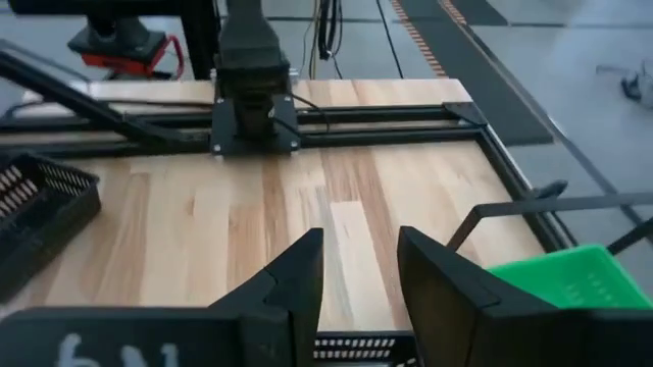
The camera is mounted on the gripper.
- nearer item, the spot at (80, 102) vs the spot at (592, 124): spot at (80, 102)
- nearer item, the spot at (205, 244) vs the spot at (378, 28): spot at (205, 244)
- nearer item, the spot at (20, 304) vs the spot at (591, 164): spot at (20, 304)
